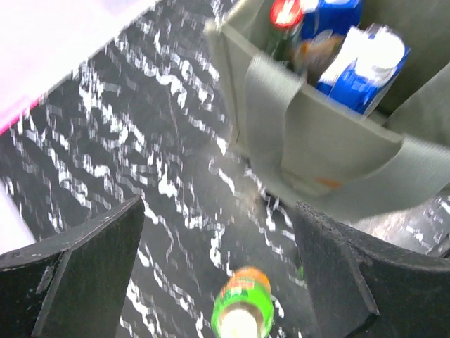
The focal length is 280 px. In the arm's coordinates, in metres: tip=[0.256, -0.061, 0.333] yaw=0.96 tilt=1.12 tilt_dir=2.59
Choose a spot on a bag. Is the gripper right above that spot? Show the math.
Bag: at (316, 141)
Going straight down, the gripper lands at: (243, 230)
Gap right in the image ≈ 0.074 m
Gap up in the image ≈ 0.065 m
Image right, in the arm's axes = (cos(yaw), sin(yaw)) = (cos(0.96), sin(0.96)) = (0.574, 0.819)
Image up, in the arm's axes = (-sin(yaw), cos(yaw)) = (-0.819, 0.574)
Move = gap right × image right + gap up × image up = 0.074 × (0.574, 0.819) + 0.065 × (-0.819, 0.574) = (-0.011, 0.098) m
Target = tip + move = (0.256, -0.061) + (-0.011, 0.098) = (0.245, 0.037) m
Length of the move = √((-0.011)² + 0.098²) = 0.099 m
Lined up (within 0.02 m)? 0.099 ≥ 0.02, so no
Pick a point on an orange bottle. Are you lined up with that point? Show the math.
Orange bottle: at (242, 310)
Going straight down, the gripper lands at: (243, 230)
Gap right in the image ≈ 0.007 m
Gap up in the image ≈ -0.078 m
Image right, in the arm's axes = (cos(yaw), sin(yaw)) = (cos(0.96), sin(0.96)) = (0.574, 0.819)
Image up, in the arm's axes = (-sin(yaw), cos(yaw)) = (-0.819, 0.574)
Move = gap right × image right + gap up × image up = 0.007 × (0.574, 0.819) + (-0.078) × (-0.819, 0.574) = (0.068, -0.039) m
Target = tip + move = (0.256, -0.061) + (0.068, -0.039) = (0.324, -0.100) m
Length of the move = √(0.068² + (-0.039)²) = 0.078 m
Lined up (within 0.02 m)? 0.078 ≥ 0.02, so no
